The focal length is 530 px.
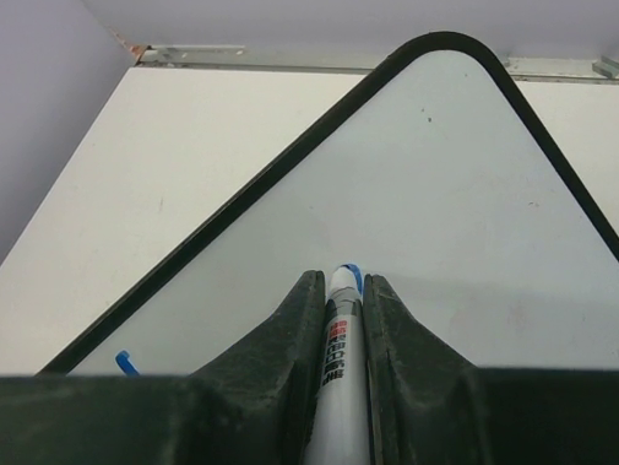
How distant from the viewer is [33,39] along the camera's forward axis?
68.1cm

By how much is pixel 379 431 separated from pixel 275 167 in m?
0.112

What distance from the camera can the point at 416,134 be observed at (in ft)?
0.560

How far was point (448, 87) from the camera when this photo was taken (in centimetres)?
16.8

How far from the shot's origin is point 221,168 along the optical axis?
578 mm

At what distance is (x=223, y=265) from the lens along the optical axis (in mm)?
175

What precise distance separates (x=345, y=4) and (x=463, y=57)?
409 millimetres

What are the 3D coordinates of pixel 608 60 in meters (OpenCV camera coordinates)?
(0.269, -0.154, 0.451)

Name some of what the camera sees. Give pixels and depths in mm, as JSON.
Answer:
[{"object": "white-barrelled marker pen", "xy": [338, 398], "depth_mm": 88}]

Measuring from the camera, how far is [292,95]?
589 mm

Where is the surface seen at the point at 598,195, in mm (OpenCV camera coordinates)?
(223, -28, 390)

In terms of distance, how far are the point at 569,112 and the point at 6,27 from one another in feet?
2.088

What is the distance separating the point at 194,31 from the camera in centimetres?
68.7

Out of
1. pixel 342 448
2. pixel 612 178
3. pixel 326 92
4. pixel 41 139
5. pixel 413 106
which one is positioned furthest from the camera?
pixel 41 139

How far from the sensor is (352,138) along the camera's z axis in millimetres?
170

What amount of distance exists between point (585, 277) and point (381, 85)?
103mm

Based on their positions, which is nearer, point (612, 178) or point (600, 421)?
point (600, 421)
